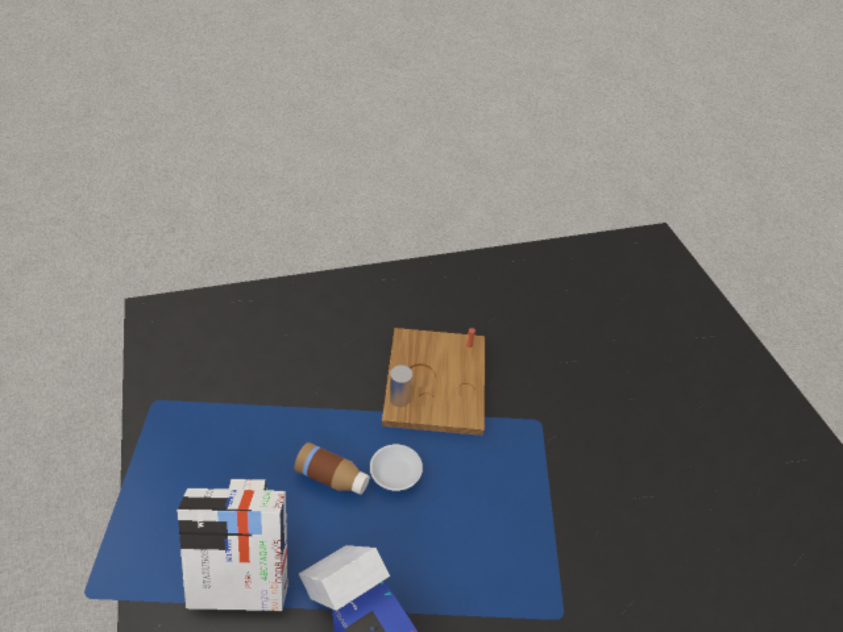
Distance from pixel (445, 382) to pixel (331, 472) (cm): 26.1
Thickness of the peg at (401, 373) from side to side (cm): 3.5
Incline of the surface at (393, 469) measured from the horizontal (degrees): 0
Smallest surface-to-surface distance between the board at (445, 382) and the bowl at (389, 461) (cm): 4.3
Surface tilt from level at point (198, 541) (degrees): 64
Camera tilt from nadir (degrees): 44
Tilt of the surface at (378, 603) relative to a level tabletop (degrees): 0
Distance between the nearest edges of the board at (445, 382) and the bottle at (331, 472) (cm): 9.5
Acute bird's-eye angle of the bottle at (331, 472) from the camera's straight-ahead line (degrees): 68
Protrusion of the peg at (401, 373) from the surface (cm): 6.5
